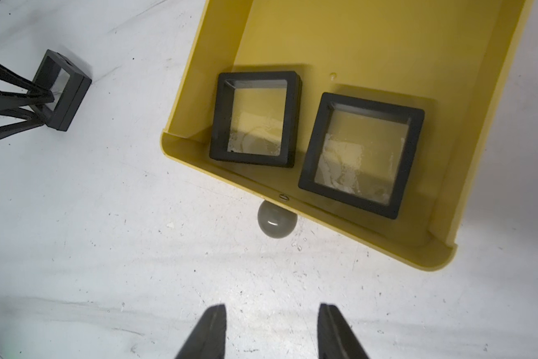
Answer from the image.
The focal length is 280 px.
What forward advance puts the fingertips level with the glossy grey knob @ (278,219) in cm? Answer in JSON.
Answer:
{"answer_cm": 9.4}
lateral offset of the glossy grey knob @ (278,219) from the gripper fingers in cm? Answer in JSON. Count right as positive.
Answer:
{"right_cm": 0.3}
